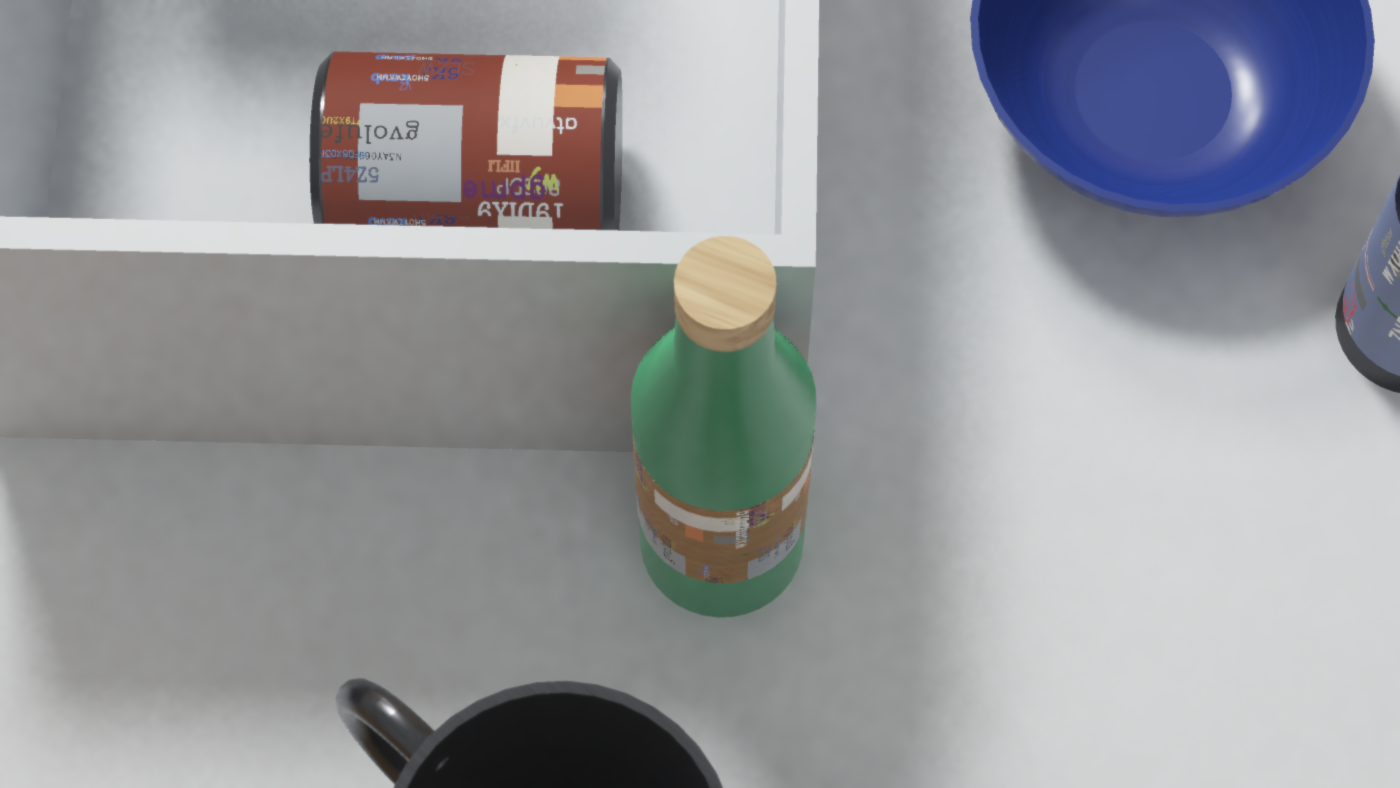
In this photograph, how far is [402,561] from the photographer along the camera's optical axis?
107.7cm

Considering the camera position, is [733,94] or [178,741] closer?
[178,741]

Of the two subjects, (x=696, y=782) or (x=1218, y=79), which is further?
(x=1218, y=79)

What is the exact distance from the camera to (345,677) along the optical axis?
106.1 cm

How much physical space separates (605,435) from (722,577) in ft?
0.271

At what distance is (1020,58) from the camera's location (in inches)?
44.67

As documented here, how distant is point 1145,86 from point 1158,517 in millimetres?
176

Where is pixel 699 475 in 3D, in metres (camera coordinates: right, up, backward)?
(0.000, -0.026, -0.938)

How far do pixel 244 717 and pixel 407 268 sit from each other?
204mm

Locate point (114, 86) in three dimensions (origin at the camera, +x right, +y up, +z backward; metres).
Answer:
(-0.227, 0.119, -1.147)

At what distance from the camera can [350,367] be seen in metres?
1.023

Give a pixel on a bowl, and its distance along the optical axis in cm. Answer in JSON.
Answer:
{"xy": [1175, 93], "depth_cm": 114.3}

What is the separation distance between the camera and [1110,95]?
3.750ft

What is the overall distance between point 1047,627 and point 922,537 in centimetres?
5.6

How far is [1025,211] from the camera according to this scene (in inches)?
44.45

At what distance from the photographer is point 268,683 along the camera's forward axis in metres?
1.060

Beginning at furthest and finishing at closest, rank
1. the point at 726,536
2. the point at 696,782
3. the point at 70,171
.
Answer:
the point at 70,171
the point at 726,536
the point at 696,782

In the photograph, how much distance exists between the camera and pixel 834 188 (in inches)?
44.60
